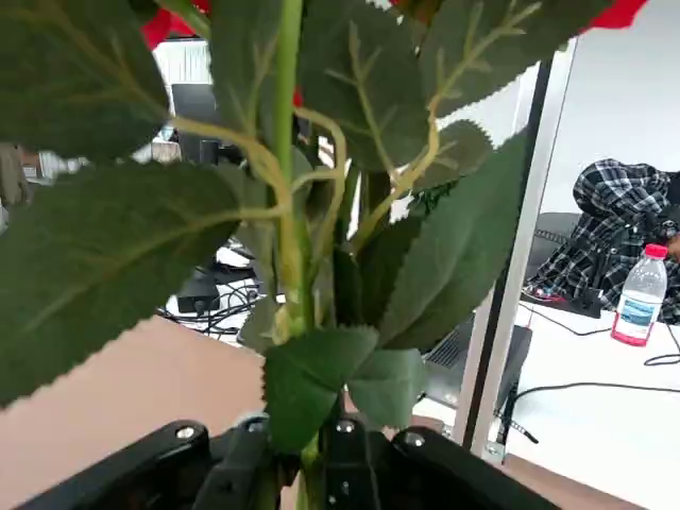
Looking at this photo, would you say the surface at column 413, row 155 is nearer to the camera than the surface at column 51, row 274? (Y/N)
Answer:
N.
Straight-line distance, the surface at column 199, row 445 to the surface at column 413, row 155, in meters?
Answer:
0.087 m.
If you stretched a string from the surface at column 507, row 220 straight to the surface at column 311, row 57, how long would it be, in meters?
Answer:
0.053 m.
So how far is the surface at column 51, row 274 from the surface at column 483, row 277, in meters?
Answer:
0.084 m.
How far off is the surface at column 507, row 220 from whoever took this picture, in meters?
Answer:
0.089 m.
